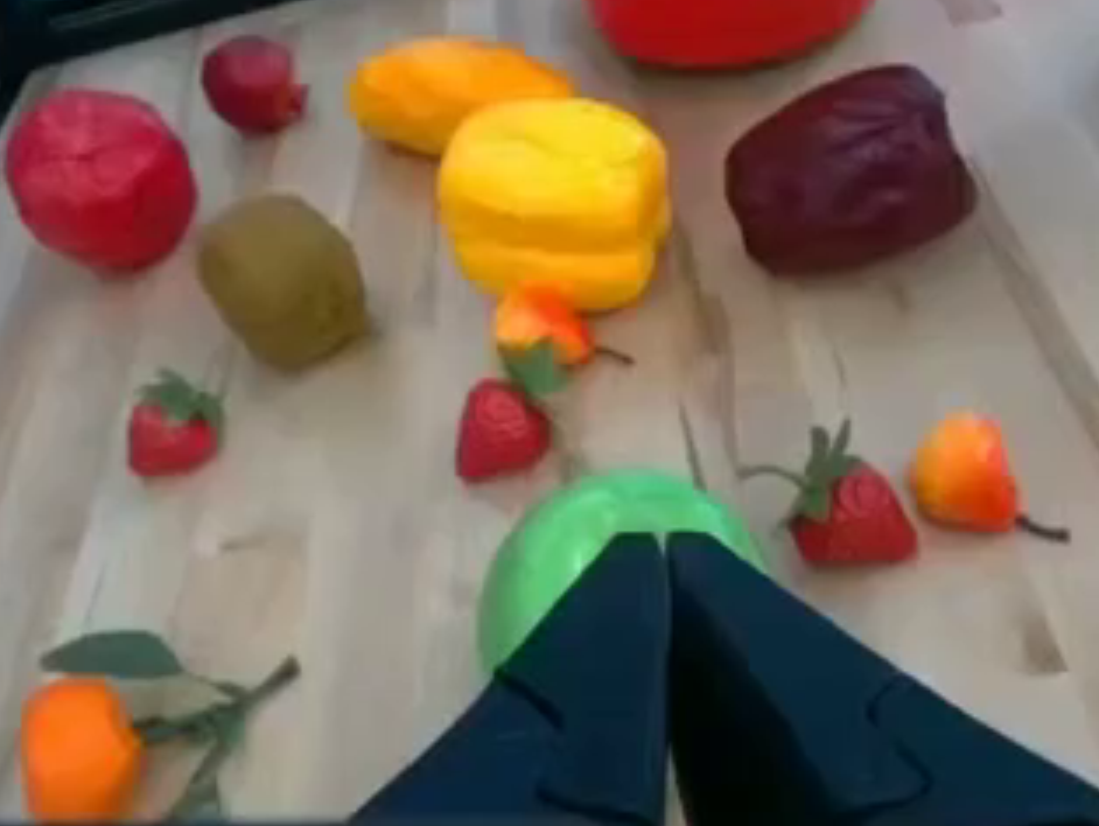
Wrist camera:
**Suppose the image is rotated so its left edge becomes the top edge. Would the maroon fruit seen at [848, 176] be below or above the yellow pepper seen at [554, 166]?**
below

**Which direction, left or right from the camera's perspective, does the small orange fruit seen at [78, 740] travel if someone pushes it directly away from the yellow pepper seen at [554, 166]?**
left

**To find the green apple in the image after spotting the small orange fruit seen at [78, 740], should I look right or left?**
right

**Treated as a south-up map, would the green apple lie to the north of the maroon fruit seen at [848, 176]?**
yes

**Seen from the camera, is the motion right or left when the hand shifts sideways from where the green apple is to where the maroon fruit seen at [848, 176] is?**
right

